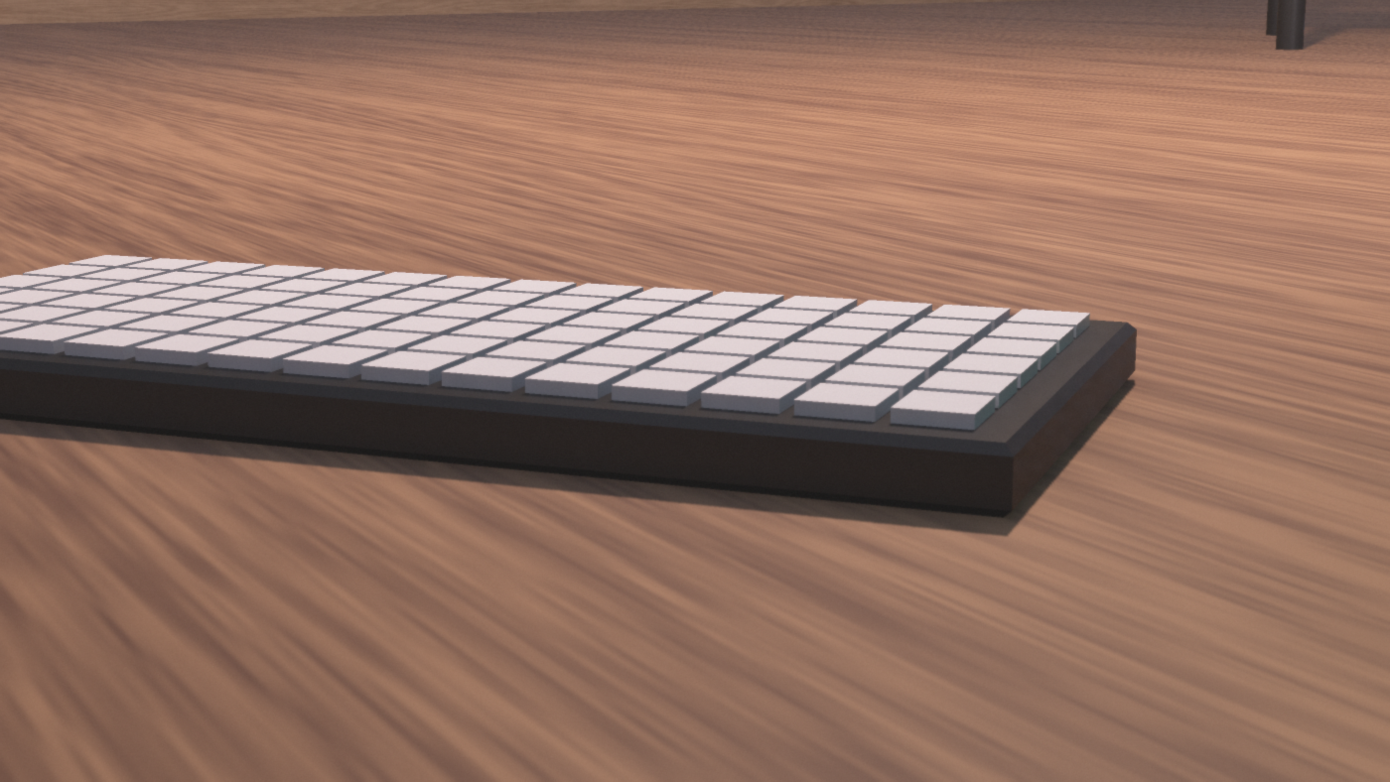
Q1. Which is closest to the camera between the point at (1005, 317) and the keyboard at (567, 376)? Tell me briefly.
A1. The keyboard at (567, 376) is closer.

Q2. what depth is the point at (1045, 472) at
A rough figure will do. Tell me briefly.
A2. Close to 0.38 metres.

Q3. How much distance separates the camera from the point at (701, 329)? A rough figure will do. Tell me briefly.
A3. The camera is 0.44 metres from the point at (701, 329).

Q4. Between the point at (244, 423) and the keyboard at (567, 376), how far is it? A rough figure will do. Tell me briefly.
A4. Approximately 0.07 metres.

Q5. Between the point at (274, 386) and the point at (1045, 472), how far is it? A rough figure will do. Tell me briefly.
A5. About 0.16 metres apart.

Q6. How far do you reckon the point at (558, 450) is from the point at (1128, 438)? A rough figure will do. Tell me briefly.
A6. 0.12 metres

